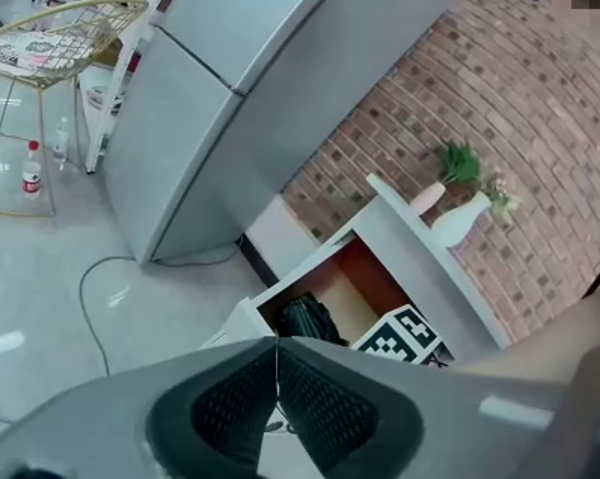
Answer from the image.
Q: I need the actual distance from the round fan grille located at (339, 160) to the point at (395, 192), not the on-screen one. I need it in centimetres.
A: no round fan grille visible
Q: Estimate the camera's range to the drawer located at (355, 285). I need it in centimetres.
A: roughly 51.0 cm
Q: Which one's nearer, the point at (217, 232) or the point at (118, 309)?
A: the point at (118, 309)
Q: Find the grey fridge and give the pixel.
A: (278, 44)
